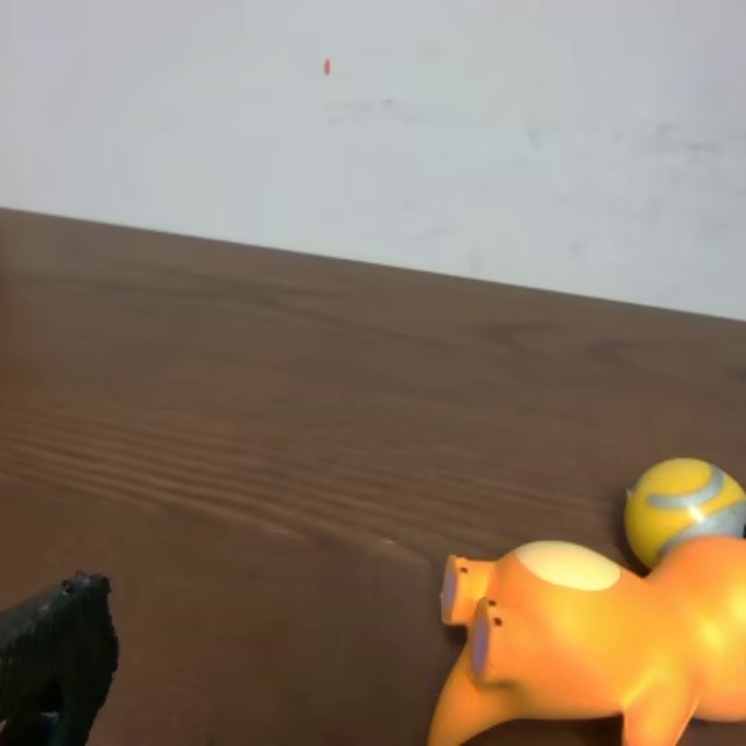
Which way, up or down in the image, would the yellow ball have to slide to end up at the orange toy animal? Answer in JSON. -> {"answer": "down"}
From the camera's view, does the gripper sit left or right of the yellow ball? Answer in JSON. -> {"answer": "left"}
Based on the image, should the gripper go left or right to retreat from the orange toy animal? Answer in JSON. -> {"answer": "left"}
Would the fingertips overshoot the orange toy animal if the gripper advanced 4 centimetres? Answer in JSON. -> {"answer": false}
